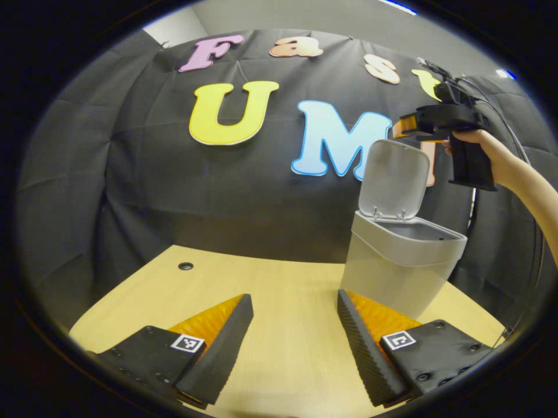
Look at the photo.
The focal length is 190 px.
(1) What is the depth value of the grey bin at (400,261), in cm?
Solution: I'd say 23.4 cm.
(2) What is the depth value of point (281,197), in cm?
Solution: I'd say 68.9 cm.
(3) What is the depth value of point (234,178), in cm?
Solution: I'd say 67.1 cm.
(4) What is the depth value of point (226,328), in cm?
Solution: I'd say 8.7 cm.
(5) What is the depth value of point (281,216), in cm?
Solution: I'd say 70.6 cm.
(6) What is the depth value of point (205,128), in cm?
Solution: I'd say 62.5 cm.
